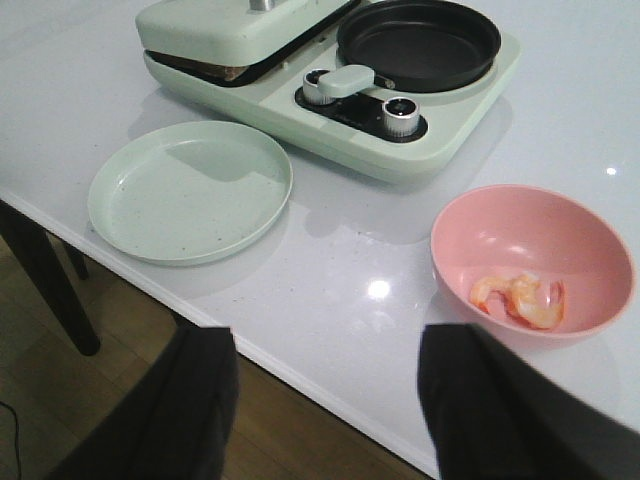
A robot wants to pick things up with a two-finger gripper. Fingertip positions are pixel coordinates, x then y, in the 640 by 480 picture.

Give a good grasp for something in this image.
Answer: [[368, 119], [429, 125]]

